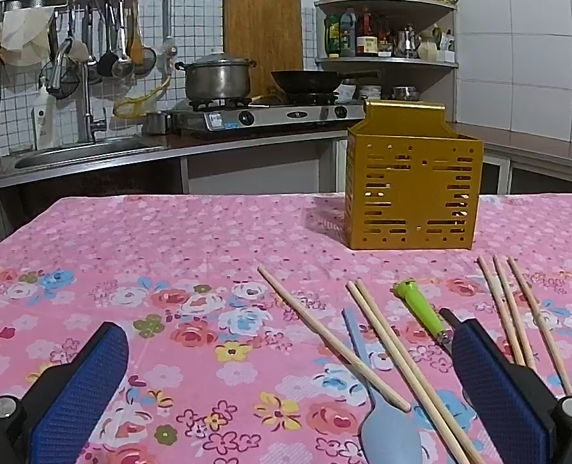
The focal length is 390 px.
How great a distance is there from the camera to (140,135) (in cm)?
150.2

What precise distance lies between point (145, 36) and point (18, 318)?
4.931 ft

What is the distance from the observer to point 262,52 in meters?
1.749

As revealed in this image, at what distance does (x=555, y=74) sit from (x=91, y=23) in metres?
2.000

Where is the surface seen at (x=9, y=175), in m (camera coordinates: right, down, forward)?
(-0.751, -0.145, 0.876)

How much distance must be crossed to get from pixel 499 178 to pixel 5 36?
5.949 feet

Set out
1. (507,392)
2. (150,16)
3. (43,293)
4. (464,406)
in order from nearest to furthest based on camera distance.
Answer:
(507,392) → (464,406) → (43,293) → (150,16)

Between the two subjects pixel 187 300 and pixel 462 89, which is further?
pixel 462 89

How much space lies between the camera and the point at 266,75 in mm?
1788

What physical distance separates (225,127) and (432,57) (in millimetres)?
1197

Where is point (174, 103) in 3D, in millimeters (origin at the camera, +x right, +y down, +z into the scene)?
(-487, -561, 1618)

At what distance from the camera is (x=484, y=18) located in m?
1.590

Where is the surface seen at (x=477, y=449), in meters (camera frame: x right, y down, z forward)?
(0.107, 0.124, 0.179)

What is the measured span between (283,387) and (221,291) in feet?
0.437

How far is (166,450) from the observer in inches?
7.39

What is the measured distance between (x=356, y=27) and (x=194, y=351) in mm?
1956

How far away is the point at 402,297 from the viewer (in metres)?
0.338

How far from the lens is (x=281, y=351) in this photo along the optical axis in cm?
27.6

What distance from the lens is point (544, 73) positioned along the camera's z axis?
1.425 m

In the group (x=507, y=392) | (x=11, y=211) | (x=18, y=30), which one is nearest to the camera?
(x=507, y=392)

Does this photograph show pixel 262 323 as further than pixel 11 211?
No

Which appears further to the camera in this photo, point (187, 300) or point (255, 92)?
point (255, 92)

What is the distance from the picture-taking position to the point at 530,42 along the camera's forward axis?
1431 mm
